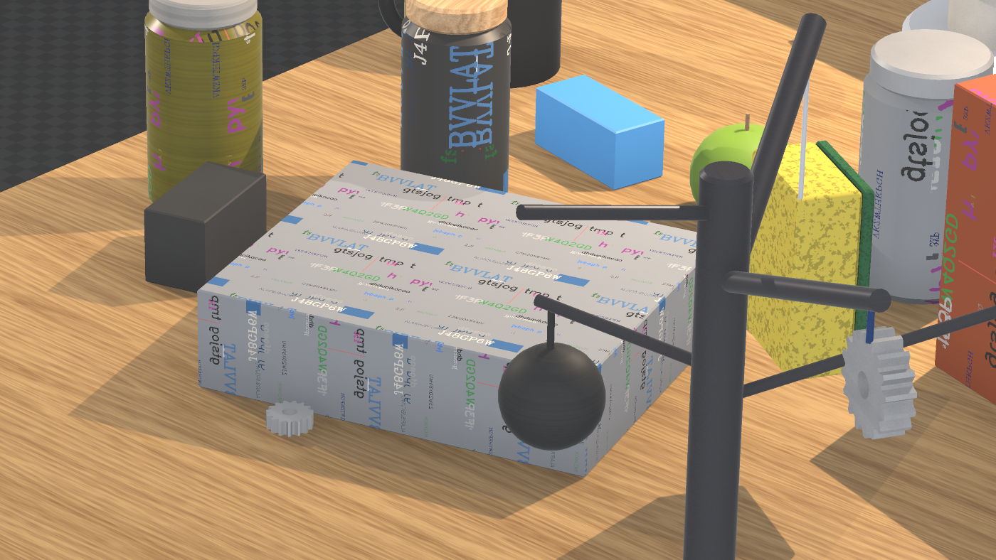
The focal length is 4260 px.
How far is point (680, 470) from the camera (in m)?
2.131
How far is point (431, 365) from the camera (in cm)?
213.3
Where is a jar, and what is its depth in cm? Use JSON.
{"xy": [456, 91], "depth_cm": 234.9}
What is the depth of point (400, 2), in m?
4.494
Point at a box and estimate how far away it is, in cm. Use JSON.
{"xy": [203, 225], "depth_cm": 227.8}
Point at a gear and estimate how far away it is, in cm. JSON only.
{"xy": [289, 418], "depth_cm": 215.5}
